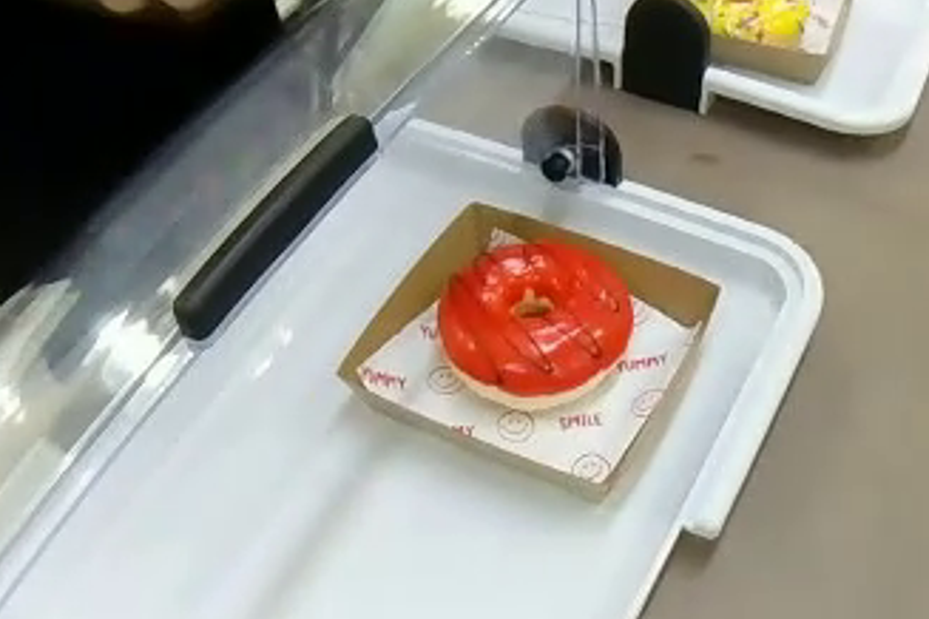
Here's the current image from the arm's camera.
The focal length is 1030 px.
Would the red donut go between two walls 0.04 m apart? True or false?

False.

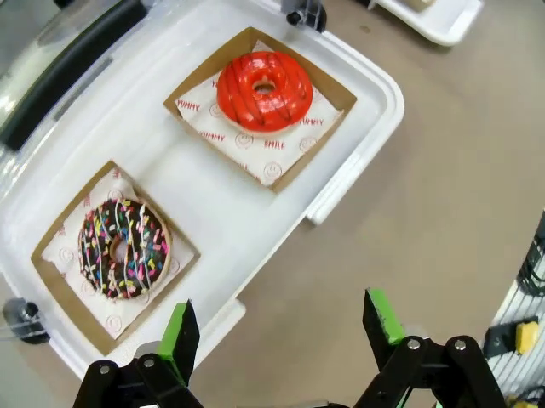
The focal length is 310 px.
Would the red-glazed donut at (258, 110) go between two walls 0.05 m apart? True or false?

False.

